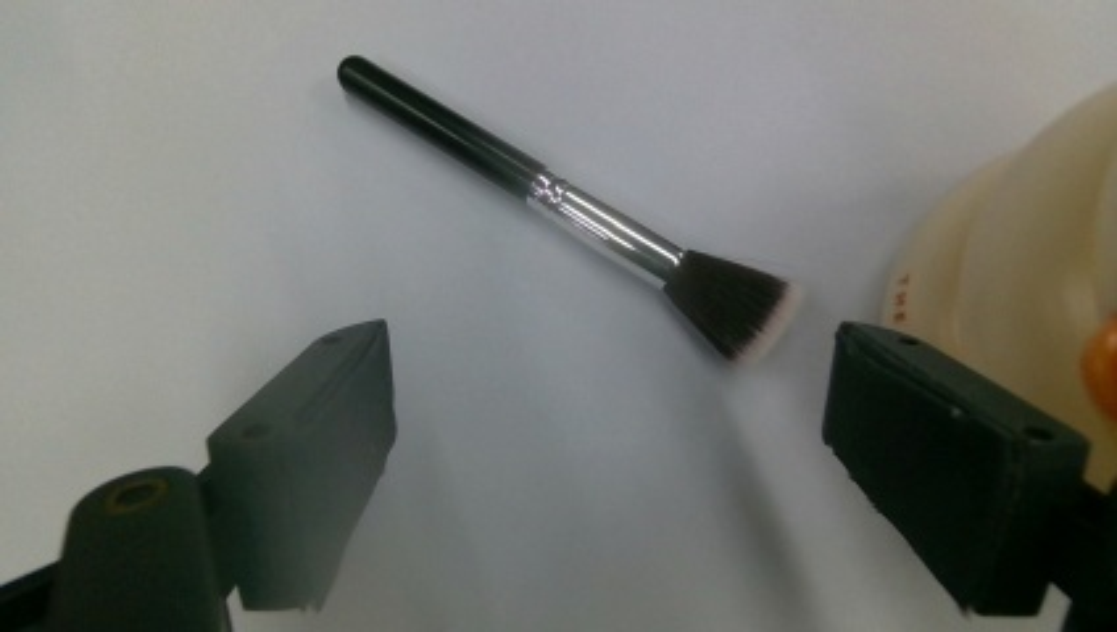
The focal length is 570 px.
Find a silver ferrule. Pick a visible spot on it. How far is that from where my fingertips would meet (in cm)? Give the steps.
Where the fingertips would meet: at (602, 347), depth ≈ 11.2 cm
Silver ferrule: at (607, 230), depth ≈ 15.8 cm
Ahead = object depth − fingertip depth = 15.8 − 11.2 = 4.6 cm
Right of the fingertips ≈ 0.5 cm
Down from the fingertips ≈ -3.0 cm
Distance = √(ahead² + right² + down²) = √(4.6² + 0.5² + (-3.0)²) = 5.5 cm
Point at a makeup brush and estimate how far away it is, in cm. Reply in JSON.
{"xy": [733, 301], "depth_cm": 14.3}
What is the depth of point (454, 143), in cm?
16.4
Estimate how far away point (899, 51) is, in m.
0.165
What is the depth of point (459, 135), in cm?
16.4
